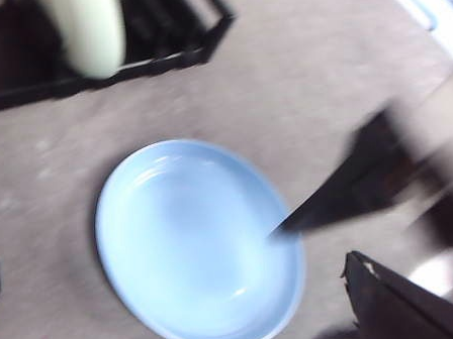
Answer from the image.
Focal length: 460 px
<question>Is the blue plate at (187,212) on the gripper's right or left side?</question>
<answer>Right.</answer>
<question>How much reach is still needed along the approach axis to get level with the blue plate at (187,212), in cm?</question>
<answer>29.4 centimetres.</answer>
